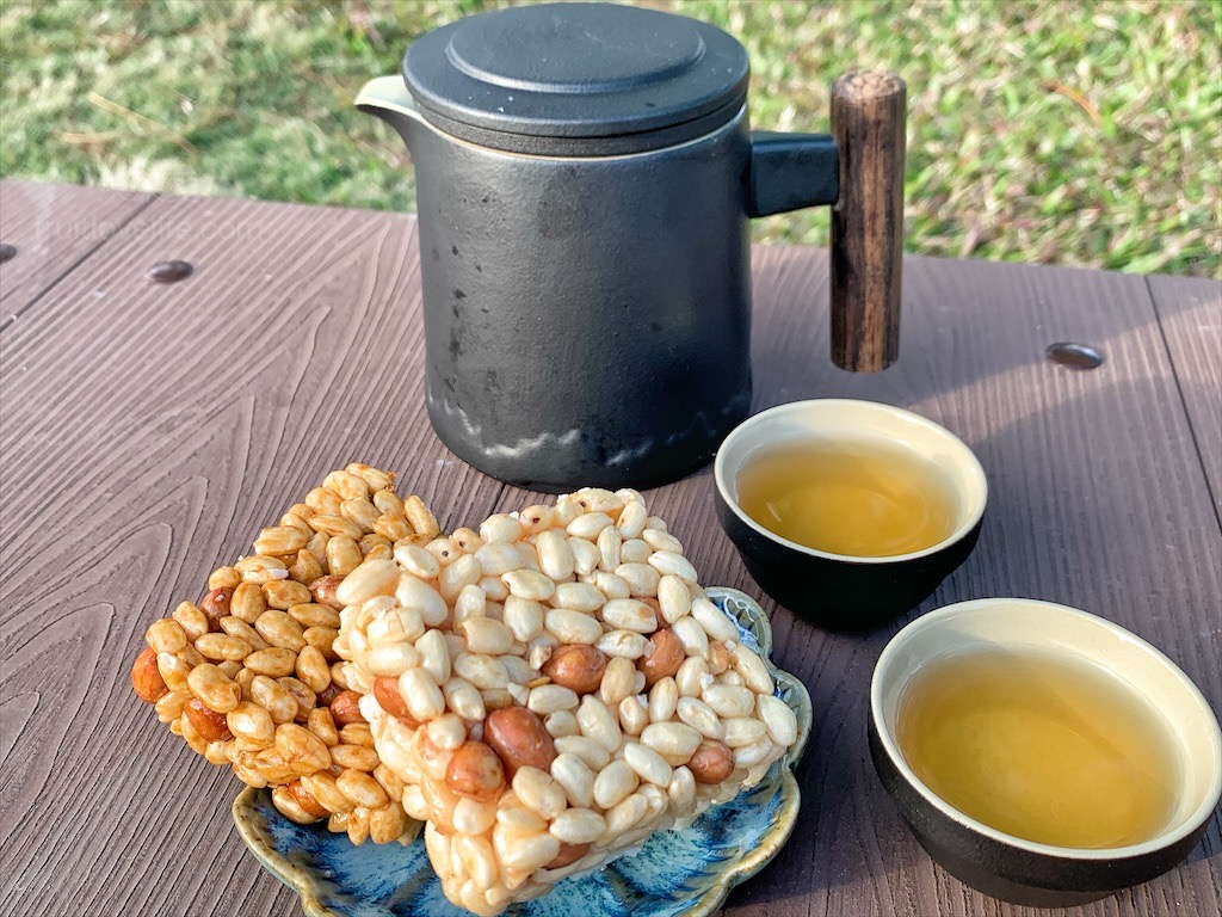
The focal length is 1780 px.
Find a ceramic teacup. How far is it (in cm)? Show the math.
Pixel: (841, 572)
Edge pixels: (716, 494), (977, 533)
Size in pixels = sqrt((977 - 716)**2 + (533 - 494)**2) = 264 px
True size ~ 6.9 cm
Distance = focal length * true size / size in pixels = 1780 * 6.9 / 264 = 46.5 cm
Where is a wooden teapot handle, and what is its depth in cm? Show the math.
Pixel: (868, 219)
Edge pixels: (863, 370), (870, 69)
Size in pixels = sqrt((870 - 863)**2 + (370 - 69)**2) = 301 px
True size ~ 8.8 cm
Distance = focal length * true size / size in pixels = 1780 * 8.8 / 301 = 52.0 cm
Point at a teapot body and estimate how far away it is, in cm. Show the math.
Pixel: (584, 308)
Edge pixels: (562, 158), (613, 488)
Size in pixels = sqrt((613 - 562)**2 + (488 - 158)**2) = 334 px
True size ~ 9.2 cm
Distance = focal length * true size / size in pixels = 1780 * 9.2 / 334 = 49.0 cm
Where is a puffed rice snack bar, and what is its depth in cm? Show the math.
Pixel: (290, 660)
Edge pixels: (275, 804), (329, 473)
Size in pixels = sqrt((329 - 275)**2 + (804 - 473)**2) = 335 px
True size ~ 8.0 cm
Distance = focal length * true size / size in pixels = 1780 * 8.0 / 335 = 42.5 cm
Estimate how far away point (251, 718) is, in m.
0.41
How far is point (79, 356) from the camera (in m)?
0.60
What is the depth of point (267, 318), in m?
0.62
